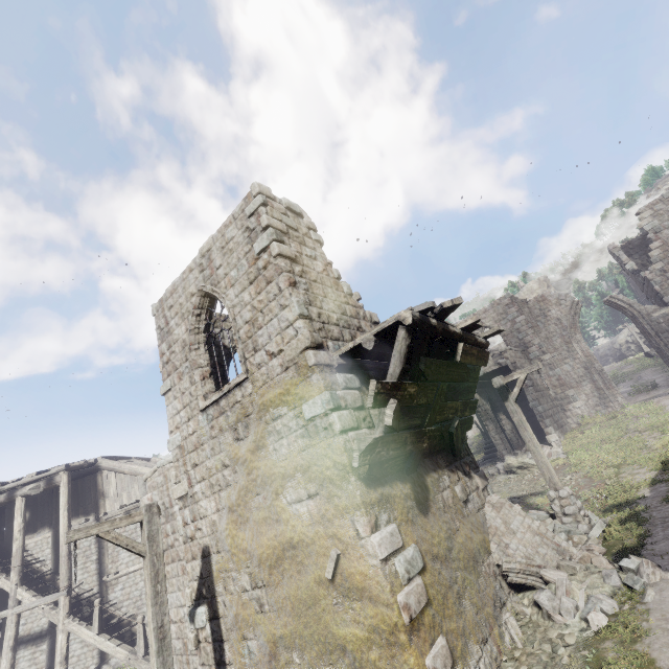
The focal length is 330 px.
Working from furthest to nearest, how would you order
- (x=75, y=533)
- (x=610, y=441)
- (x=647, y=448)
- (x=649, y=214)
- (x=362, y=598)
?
(x=649, y=214), (x=610, y=441), (x=647, y=448), (x=75, y=533), (x=362, y=598)

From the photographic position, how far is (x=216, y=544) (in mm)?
7805

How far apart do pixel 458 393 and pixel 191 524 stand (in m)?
7.64

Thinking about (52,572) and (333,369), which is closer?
(333,369)

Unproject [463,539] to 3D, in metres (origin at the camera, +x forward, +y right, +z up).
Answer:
(7.29, 2.81, -4.47)

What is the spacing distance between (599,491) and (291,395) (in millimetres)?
11645

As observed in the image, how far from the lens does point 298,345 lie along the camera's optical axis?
6.86 meters

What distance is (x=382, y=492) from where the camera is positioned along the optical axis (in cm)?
608

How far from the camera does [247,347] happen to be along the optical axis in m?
7.99

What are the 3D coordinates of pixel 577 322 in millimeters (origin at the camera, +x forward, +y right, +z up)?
(24078, 17494, 865)

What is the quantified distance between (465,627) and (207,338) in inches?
339

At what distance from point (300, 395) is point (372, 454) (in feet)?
5.96

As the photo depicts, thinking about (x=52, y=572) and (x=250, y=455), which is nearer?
(x=250, y=455)

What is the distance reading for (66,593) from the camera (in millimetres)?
14680

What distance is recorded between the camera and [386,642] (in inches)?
197

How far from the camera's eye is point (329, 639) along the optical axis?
5602mm

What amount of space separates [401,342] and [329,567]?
4.05 m

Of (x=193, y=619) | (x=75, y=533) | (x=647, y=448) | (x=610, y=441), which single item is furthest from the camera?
(x=610, y=441)

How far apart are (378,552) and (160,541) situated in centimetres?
442

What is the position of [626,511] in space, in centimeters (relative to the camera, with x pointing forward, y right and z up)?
(921, 805, -488)

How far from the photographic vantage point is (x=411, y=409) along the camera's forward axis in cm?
677

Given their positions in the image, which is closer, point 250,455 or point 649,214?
point 250,455

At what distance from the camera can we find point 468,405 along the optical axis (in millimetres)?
9539
